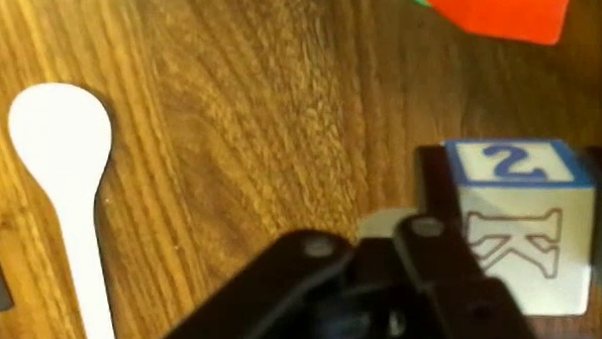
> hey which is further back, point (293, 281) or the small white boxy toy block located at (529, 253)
small white boxy toy block located at (529, 253)
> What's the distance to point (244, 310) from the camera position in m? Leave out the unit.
0.11
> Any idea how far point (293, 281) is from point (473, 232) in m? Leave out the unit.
0.05
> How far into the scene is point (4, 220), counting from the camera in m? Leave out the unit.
0.34
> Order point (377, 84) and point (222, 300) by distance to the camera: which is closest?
point (222, 300)
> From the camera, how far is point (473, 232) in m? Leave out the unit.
0.15
